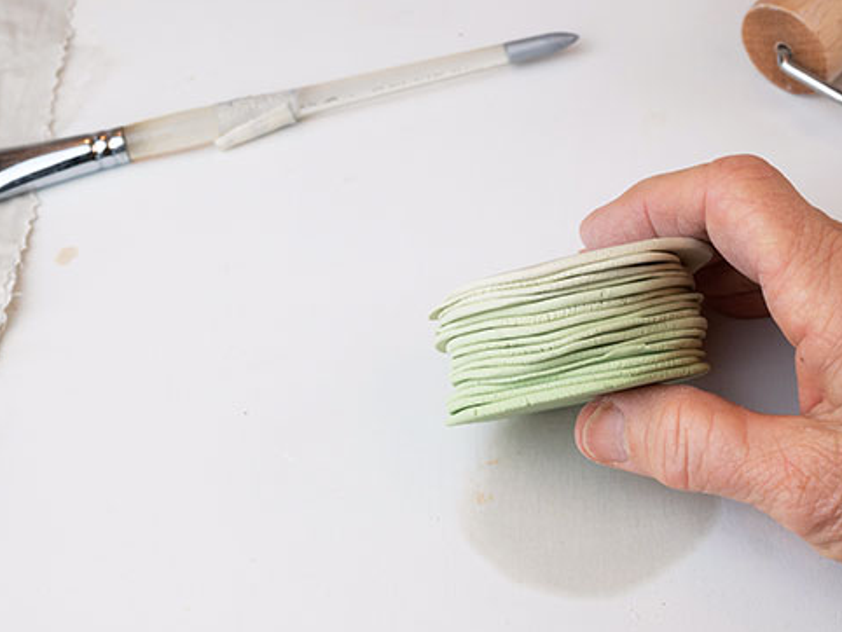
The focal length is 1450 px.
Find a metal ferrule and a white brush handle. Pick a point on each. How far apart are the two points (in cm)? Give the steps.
Metal ferrule: pixel (30, 168), depth: about 38.0 cm
White brush handle: pixel (320, 100), depth: about 39.6 cm
Gap across the image: about 7.7 cm
Depth gap = 39.6 - 38.0 = 1.6 cm
Straight-line distance = sqrt(gap across the image^2 + depth gap^2) = sqrt(7.7^2 + 1.6^2) = 7.9 cm
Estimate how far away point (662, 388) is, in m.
0.300
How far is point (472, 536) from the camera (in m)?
0.323
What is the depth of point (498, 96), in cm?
39.7
